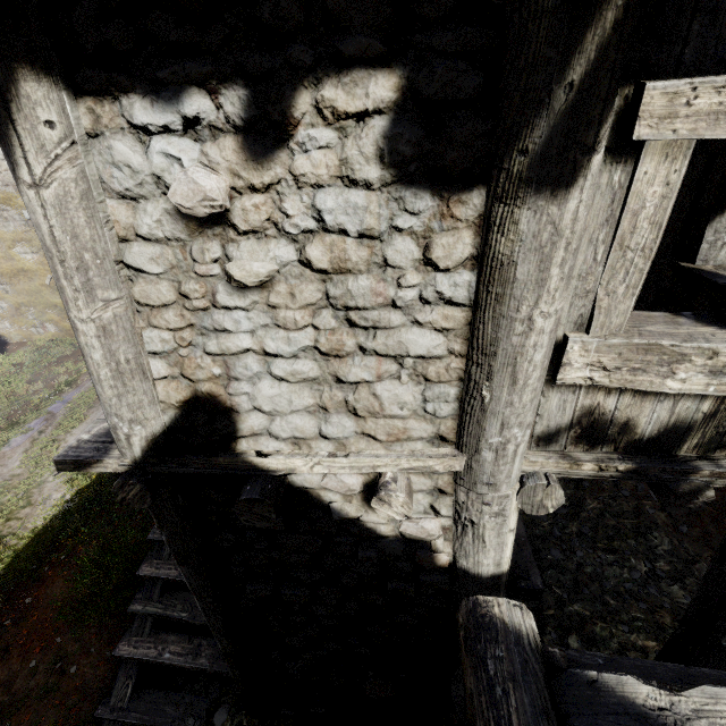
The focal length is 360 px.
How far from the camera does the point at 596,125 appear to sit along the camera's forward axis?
151cm

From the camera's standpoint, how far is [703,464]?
7.96 ft

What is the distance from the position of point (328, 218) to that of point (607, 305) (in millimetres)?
1656

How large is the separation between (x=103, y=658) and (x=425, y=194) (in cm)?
889

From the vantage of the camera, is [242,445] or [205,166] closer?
[205,166]

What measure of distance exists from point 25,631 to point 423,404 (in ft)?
30.4

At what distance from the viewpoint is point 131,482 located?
2736 millimetres

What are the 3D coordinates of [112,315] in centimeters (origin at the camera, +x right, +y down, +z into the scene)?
(-157, -29, 227)

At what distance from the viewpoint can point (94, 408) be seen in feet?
40.1

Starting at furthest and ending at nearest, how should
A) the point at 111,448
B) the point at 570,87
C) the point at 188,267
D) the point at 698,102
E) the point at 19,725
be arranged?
the point at 19,725 > the point at 111,448 > the point at 188,267 > the point at 698,102 > the point at 570,87

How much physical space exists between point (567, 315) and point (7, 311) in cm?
2241

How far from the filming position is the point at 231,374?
249 centimetres

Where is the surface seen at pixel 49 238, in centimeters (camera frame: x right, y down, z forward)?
(-175, -69, 202)

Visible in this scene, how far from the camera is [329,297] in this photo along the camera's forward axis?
85.6 inches

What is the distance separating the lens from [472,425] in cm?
234

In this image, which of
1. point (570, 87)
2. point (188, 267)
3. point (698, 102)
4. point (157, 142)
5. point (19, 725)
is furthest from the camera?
point (19, 725)

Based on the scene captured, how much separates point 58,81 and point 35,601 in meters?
9.61

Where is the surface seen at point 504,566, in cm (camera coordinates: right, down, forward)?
(115, 166, 295)

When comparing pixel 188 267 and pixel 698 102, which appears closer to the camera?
pixel 698 102

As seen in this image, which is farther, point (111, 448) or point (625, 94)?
point (111, 448)

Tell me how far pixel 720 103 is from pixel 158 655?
27.5ft

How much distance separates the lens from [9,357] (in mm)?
15359

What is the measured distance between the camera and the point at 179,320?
235cm
